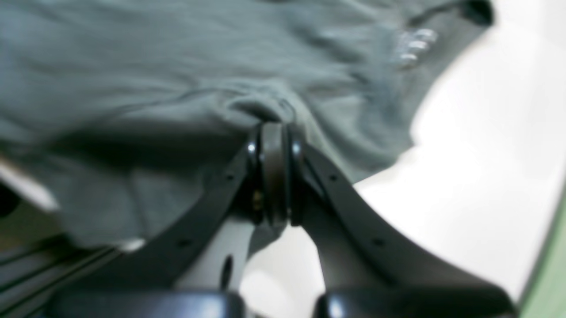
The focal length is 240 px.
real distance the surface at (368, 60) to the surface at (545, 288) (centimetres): 28.1
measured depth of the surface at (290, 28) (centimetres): 19.2
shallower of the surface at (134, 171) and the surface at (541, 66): surface at (134, 171)
